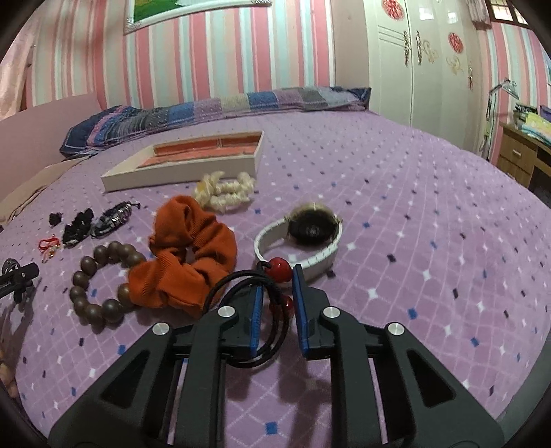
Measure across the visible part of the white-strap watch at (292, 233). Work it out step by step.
Real size ≈ 5.7 cm
Edge pixels: (269, 224), (336, 251)
Size in pixels = √((336 − 269)² + (251 − 224)²) = 72 px
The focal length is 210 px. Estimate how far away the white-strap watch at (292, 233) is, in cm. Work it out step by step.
Distance = focal length × real size ÷ size in pixels = 210 × 5.7 ÷ 72 = 16.6 cm
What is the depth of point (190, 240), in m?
0.151
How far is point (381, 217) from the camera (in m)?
0.208
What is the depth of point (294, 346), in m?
0.116
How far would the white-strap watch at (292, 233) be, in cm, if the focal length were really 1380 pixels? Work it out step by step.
Distance = focal length × real size ÷ size in pixels = 1380 × 5.7 ÷ 72 = 109.2 cm
